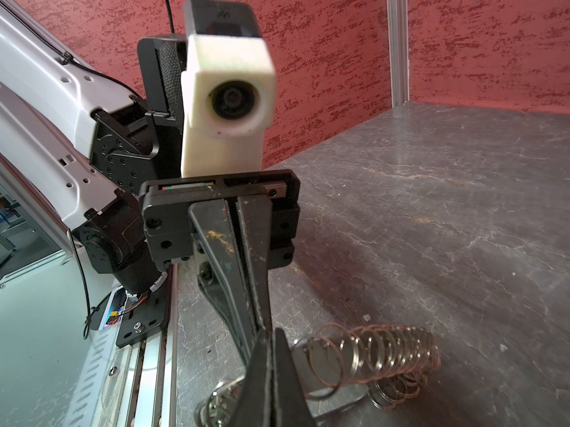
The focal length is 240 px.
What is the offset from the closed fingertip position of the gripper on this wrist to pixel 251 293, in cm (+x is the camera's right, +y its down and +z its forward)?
(-0.8, -1.3, 1.7)

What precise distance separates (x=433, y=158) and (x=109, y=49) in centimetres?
68.5

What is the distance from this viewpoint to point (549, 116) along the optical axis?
45.0 cm

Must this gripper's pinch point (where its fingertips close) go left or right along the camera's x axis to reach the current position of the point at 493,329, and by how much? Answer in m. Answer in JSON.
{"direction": "right", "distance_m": 0.186}

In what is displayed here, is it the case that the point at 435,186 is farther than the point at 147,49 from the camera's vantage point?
Yes

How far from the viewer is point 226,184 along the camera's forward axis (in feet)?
0.501

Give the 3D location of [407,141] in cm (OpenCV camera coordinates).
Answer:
(25.9, -14.7, 53.6)

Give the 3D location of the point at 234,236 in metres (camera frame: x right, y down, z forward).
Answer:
(-0.027, 0.011, 0.123)

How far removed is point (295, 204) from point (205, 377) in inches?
8.26

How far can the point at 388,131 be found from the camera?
60.4 cm

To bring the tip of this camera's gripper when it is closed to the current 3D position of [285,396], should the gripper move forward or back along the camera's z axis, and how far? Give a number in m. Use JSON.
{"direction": "back", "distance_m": 0.031}

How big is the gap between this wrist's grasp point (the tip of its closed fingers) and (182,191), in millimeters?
88

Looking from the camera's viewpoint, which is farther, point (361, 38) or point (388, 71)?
point (388, 71)

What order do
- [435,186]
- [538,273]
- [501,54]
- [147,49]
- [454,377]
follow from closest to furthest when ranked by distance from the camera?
1. [147,49]
2. [454,377]
3. [538,273]
4. [435,186]
5. [501,54]

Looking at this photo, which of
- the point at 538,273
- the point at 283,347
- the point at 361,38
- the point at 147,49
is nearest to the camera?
the point at 283,347

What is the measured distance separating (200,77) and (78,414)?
0.368 m

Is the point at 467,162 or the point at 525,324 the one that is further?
the point at 467,162

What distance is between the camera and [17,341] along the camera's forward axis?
0.375 m

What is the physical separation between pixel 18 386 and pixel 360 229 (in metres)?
0.513

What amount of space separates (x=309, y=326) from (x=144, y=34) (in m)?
0.624

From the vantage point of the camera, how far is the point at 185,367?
0.881 ft

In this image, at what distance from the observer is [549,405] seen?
0.180 meters

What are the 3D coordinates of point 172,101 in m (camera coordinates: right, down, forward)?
(-0.090, -0.084, 0.184)

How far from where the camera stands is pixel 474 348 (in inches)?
8.49

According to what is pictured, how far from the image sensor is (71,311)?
0.398 m

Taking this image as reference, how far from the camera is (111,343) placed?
31.9cm

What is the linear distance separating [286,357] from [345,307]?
213 mm
